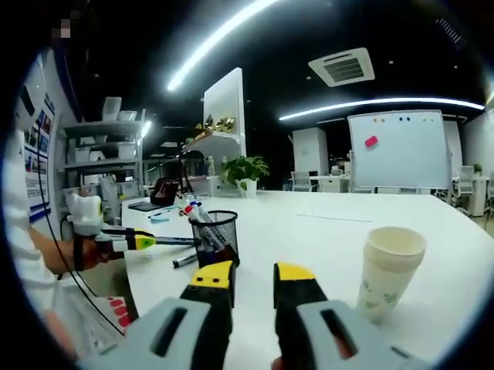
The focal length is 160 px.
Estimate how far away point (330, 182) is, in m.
3.12
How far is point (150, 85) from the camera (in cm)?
230.9
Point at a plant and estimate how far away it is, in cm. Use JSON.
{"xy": [241, 169], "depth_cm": 111.9}
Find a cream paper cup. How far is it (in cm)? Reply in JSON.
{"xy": [381, 253], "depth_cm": 9.8}
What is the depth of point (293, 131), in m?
6.34
